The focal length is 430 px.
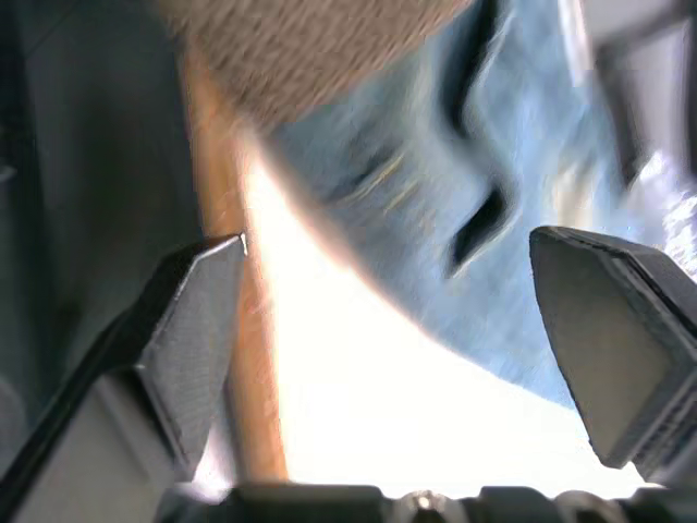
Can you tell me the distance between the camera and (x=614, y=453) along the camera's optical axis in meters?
0.073

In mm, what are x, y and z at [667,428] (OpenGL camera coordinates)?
(50, -27, -66)

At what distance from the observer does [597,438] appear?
0.076 m

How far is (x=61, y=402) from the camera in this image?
0.061 meters

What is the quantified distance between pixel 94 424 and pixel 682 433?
0.088 m

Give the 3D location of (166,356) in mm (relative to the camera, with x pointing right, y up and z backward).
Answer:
(-30, -16, -69)

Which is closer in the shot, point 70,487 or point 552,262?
point 70,487

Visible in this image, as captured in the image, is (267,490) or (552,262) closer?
(267,490)

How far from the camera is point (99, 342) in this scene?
2.66 inches

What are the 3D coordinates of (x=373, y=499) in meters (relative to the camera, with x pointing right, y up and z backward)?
(0.003, -0.032, -0.057)

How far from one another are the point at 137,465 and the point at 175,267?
0.034 metres

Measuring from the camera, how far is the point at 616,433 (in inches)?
2.85

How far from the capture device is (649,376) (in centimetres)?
6.6

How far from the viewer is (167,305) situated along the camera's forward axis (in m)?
0.068

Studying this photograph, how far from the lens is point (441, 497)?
0.201 ft

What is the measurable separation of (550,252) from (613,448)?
0.131 ft

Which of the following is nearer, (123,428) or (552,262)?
(123,428)

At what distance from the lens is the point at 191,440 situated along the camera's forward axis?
7.8cm

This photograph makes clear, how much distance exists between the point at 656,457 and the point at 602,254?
0.110 ft
